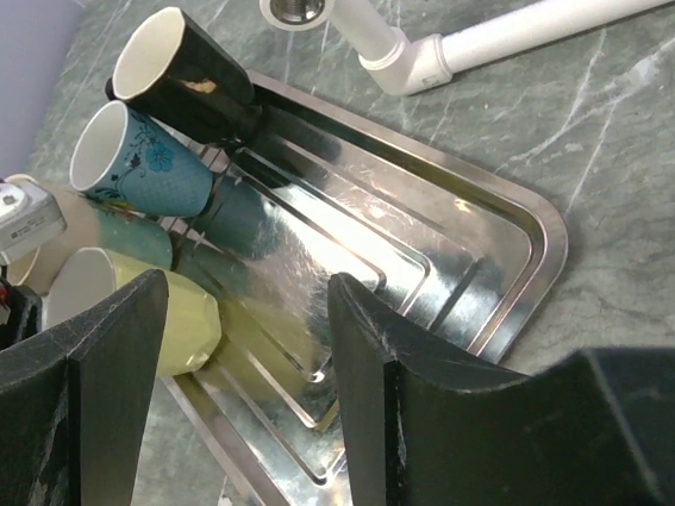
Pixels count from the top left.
Q1. Which side of the frame should the arm head for if it wants to touch the blue mug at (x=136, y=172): left or right?
a: left
b: right
A1. a: left

Q2. With the gripper at the image centre, which of its sides is less likely to bump the blue mug, left or right?
a: left
b: right
A2. b: right

